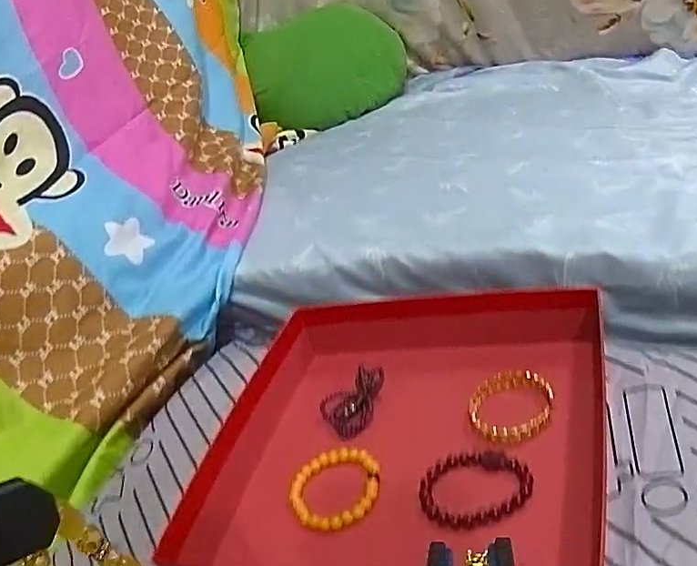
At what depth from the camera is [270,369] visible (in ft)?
1.372

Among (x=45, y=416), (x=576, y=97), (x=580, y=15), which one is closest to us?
(x=45, y=416)

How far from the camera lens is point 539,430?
32.7 cm

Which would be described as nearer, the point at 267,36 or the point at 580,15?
the point at 580,15

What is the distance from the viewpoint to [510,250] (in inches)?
18.59

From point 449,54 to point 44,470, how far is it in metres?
1.092

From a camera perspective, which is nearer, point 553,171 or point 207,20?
point 553,171

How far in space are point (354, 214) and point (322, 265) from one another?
0.102m

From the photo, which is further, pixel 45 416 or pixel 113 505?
pixel 45 416

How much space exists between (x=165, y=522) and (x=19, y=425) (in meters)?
0.201

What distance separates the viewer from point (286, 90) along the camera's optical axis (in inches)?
41.61

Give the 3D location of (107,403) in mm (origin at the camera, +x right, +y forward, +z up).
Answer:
(-223, 476, -96)

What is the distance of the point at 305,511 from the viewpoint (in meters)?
0.328

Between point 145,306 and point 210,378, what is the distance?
0.135m

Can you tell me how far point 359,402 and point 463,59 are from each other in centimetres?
98.6

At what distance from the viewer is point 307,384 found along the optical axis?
1.470 ft

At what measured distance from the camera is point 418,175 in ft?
2.275

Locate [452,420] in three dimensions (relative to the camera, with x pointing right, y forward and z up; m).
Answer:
(0.069, 0.362, -0.091)

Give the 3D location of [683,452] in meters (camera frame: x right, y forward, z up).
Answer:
(0.194, 0.275, -0.093)

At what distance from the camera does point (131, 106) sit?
2.313 ft

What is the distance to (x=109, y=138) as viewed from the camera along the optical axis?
0.669 metres

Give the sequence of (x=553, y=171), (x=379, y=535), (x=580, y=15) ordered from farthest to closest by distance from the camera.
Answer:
1. (x=580, y=15)
2. (x=553, y=171)
3. (x=379, y=535)

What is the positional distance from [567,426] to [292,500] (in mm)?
182
